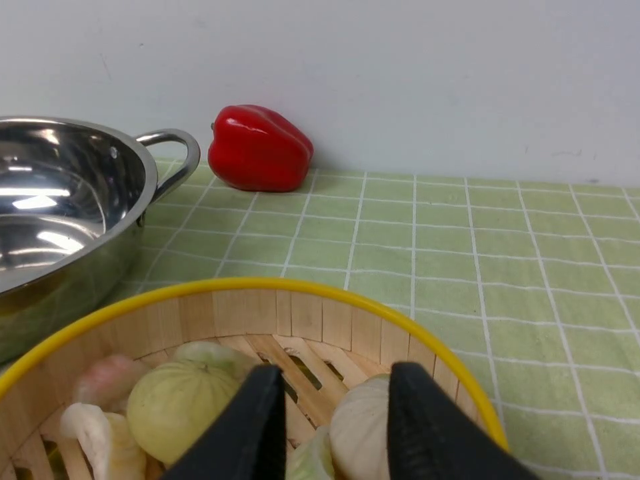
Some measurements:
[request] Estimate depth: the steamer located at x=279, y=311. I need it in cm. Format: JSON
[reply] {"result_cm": 32.2}
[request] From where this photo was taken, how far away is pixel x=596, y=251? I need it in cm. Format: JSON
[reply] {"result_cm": 42.6}
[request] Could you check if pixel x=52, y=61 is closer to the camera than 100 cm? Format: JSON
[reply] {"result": true}
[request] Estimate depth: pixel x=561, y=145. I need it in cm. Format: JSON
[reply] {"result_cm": 50.7}
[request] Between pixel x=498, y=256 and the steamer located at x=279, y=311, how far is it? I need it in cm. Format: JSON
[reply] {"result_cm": 17.8}
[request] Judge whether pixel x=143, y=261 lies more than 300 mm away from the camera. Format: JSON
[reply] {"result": true}
